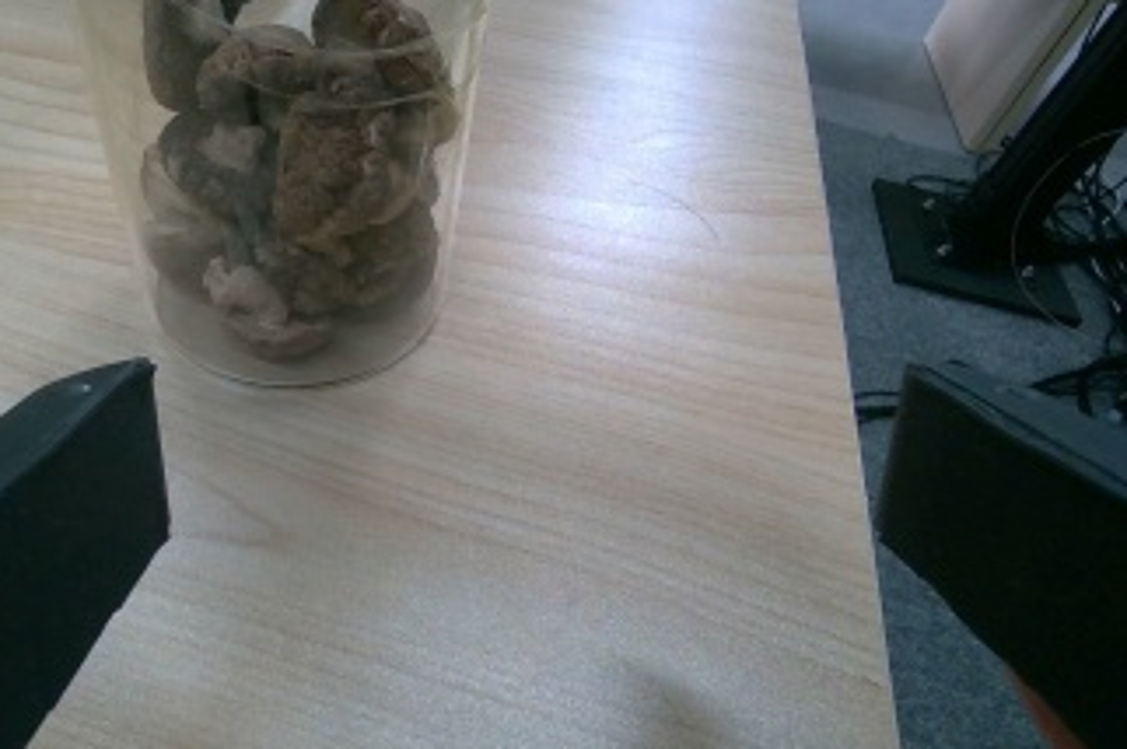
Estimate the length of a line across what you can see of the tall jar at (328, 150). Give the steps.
True size: about 5.9 cm
Edge pixels: (106, 150), (463, 150)
Apparent size = 463 - 106 = 357 px
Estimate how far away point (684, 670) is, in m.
0.12
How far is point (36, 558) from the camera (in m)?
0.06
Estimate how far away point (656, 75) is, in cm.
25.2
